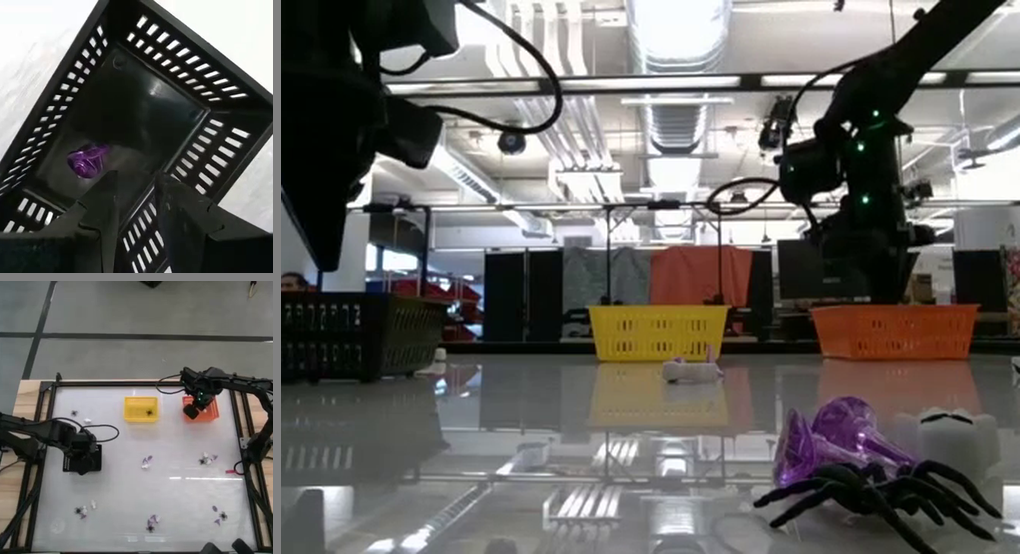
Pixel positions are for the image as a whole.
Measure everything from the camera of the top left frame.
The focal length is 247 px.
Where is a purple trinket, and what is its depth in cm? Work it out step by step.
Position in the image: (88, 160)
Edge pixels: (66, 157), (102, 162)
Size in the image = sqrt((102 - 66)^2 + (162 - 157)^2) = 36 px
True size ≈ 2.6 cm
Depth = focal length * true size / size in the image = 247 * 2.6 / 36 = 17.8 cm
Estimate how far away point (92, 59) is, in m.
0.149
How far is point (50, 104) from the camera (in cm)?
12.6
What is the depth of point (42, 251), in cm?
3.5
